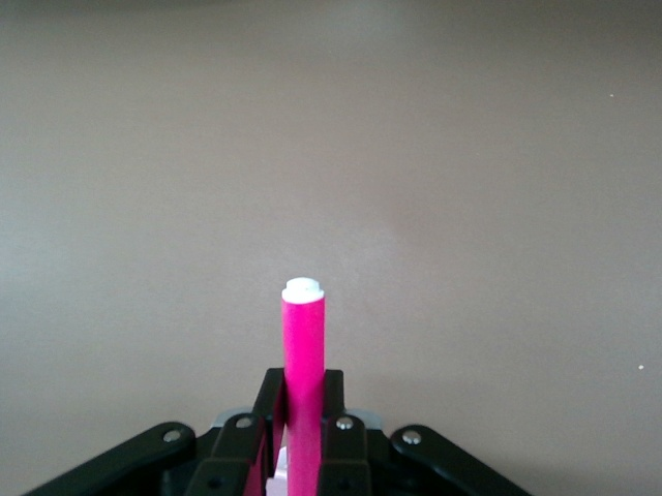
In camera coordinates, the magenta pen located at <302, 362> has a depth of 0.137 metres.
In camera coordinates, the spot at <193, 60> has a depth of 0.415 metres.
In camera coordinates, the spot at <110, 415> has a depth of 0.324 metres.
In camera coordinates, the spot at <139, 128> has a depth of 0.402 metres.
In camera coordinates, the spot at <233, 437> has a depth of 0.112 metres.
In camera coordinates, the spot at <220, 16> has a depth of 0.427 metres.
